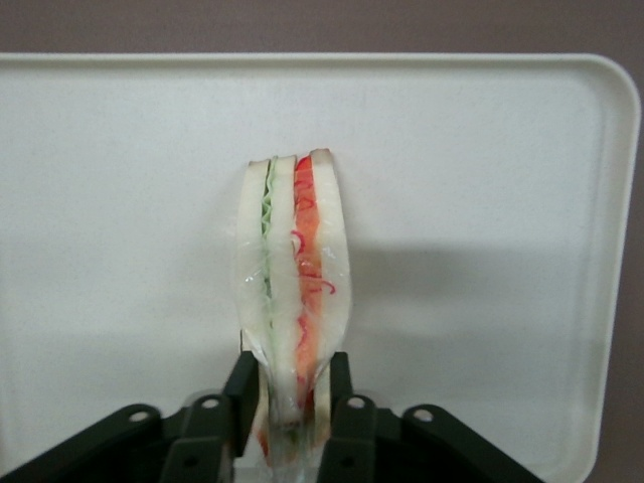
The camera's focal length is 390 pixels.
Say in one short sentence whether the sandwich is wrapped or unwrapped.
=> The sandwich is wrapped in clear plastic.
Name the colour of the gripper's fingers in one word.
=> Black
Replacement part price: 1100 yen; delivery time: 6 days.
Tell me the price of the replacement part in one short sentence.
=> The replacement part costs 1100 yen.
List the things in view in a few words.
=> A sandwich, a tray and a black gripper.
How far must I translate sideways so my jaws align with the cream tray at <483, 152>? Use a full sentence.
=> Relative to the jaws, the side-to-side position of the cream tray at <483, 152> is 10.2 centimeters right.
